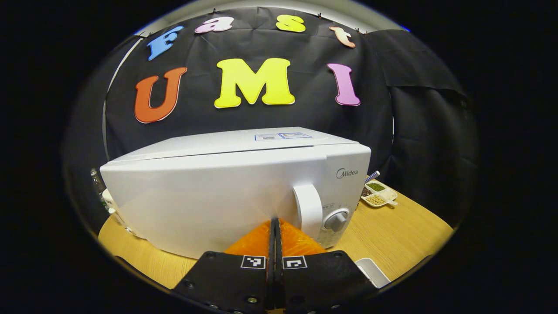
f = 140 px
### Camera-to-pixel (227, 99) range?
Roughly 19.4 in.

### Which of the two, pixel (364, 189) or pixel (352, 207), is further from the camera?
Pixel (364, 189).

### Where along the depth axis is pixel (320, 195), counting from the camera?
Roughly 5.5 in.

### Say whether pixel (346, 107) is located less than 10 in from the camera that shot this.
No.

